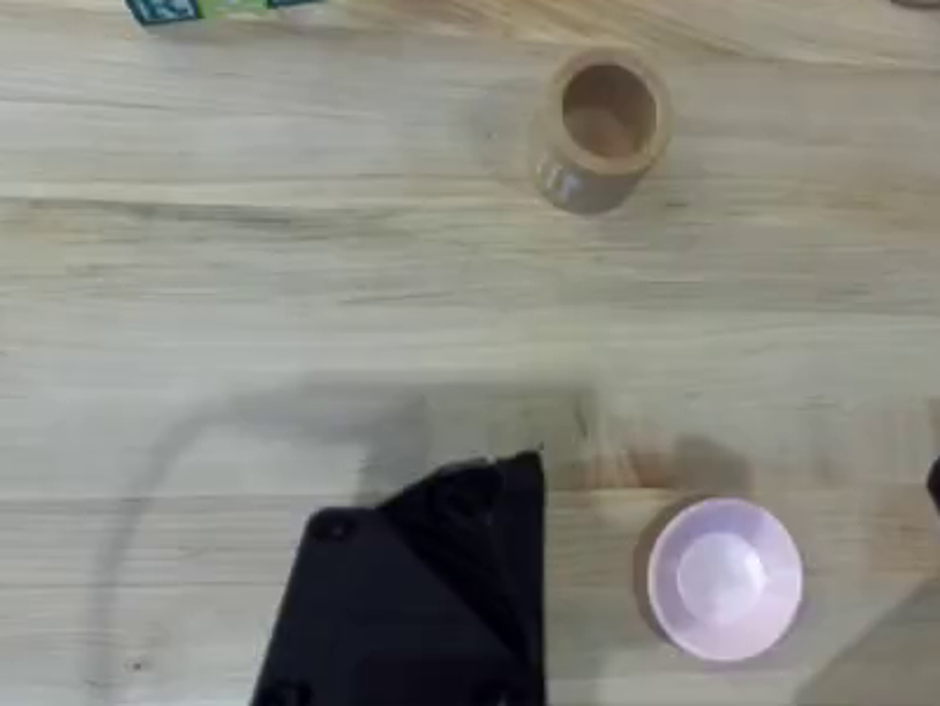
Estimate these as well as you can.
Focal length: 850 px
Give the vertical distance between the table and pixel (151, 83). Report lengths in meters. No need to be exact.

about 0.00m

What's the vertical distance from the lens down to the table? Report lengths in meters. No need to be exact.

about 0.42m

